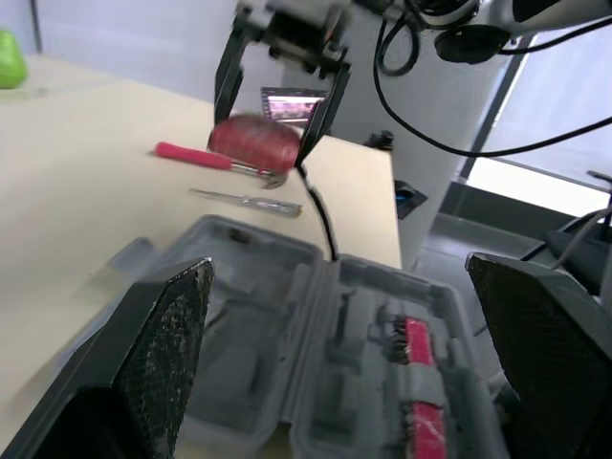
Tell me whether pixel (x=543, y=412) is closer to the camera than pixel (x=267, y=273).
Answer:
yes
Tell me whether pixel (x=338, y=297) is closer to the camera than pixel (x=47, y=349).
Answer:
no
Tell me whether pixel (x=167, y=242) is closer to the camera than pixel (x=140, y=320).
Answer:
no
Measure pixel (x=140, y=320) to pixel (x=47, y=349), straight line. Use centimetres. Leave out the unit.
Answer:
19.6
